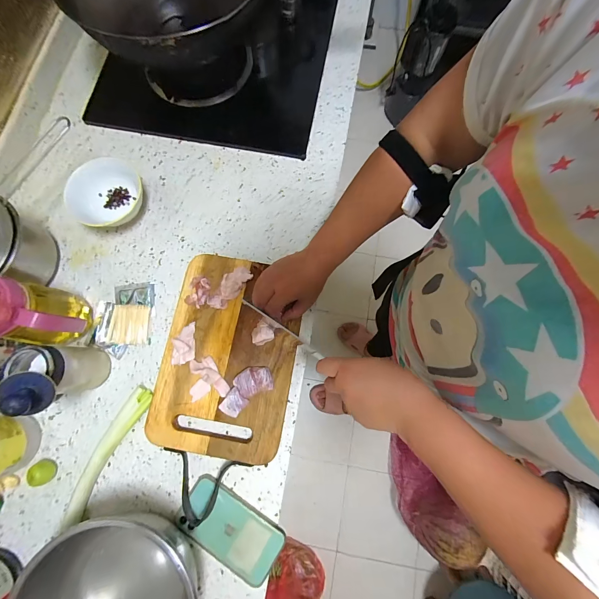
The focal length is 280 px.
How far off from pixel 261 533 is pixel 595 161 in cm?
52.2

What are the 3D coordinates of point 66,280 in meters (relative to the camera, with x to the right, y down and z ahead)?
(-0.402, -0.033, 0.489)

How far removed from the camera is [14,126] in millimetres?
519

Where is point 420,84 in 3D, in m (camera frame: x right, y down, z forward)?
(0.575, -1.024, 1.352)

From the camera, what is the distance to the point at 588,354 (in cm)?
15.7

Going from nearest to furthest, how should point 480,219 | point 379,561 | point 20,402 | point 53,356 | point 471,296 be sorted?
point 480,219, point 471,296, point 20,402, point 53,356, point 379,561

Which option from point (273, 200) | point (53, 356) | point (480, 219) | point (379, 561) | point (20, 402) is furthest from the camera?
point (379, 561)

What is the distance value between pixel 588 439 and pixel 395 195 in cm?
27.3

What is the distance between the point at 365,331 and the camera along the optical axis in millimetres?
1183

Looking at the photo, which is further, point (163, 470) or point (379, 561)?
point (379, 561)

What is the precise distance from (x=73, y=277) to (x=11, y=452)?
0.268 m

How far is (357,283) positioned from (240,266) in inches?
34.19

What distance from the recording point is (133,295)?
48.1cm

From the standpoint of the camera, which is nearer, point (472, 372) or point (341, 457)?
point (472, 372)

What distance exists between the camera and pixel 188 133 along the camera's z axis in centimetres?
91.0

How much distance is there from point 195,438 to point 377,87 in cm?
196.5

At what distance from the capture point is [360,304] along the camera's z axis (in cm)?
129.3

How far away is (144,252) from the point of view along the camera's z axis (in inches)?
19.76

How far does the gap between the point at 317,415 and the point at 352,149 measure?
1.388m

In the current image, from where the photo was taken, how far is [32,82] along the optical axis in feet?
1.780

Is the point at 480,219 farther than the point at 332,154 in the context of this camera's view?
No

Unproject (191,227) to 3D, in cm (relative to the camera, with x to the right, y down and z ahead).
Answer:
(-19.4, -13.1, 51.2)

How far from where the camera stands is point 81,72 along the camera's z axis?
0.601 metres
